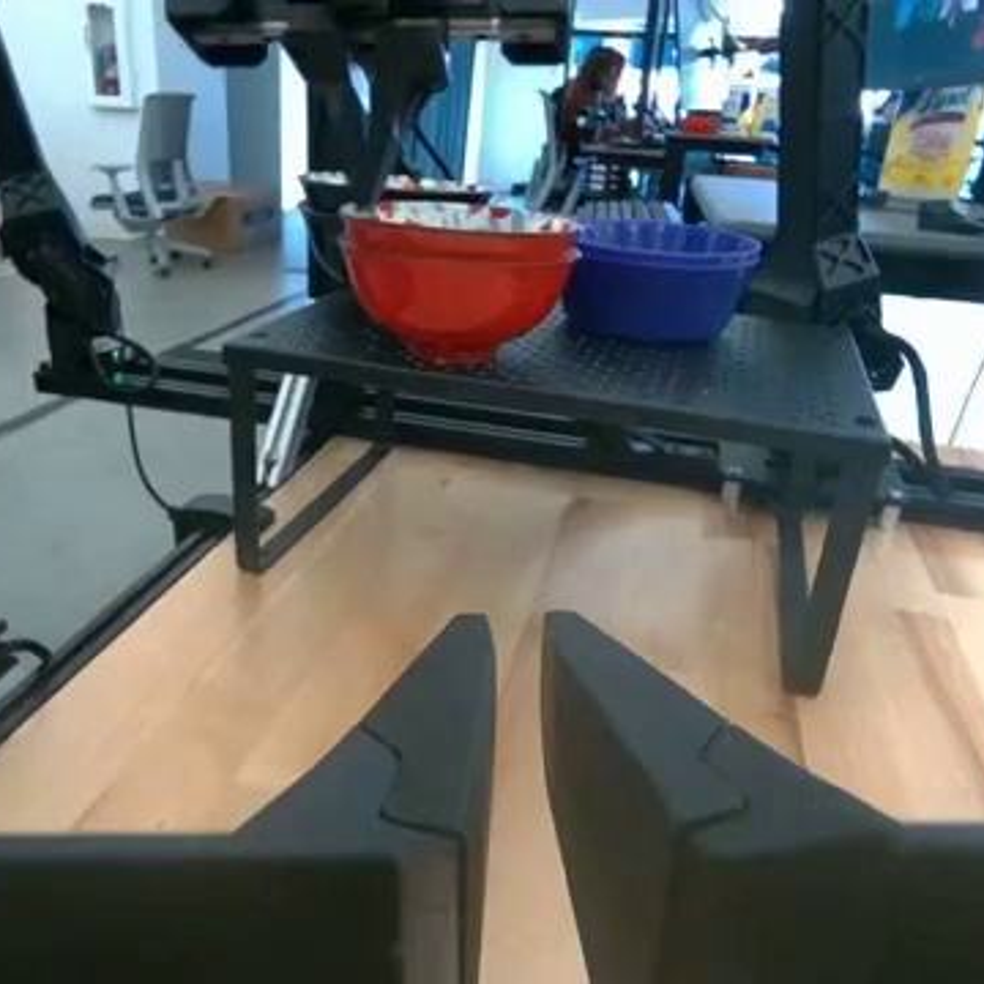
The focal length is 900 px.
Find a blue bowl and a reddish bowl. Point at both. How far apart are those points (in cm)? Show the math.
Blue bowl: pixel (638, 302), depth ≈ 47.8 cm
Reddish bowl: pixel (455, 304), depth ≈ 41.2 cm
Gap across the image ≈ 10.1 cm
Depth gap = 47.8 − 41.2 = 6.6 cm
Distance = √(gap across the image² + depth gap²) = √(10.1² + 6.6²) = 12.1 cm
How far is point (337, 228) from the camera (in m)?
0.526
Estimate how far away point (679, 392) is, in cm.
42.2
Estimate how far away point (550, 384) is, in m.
0.427
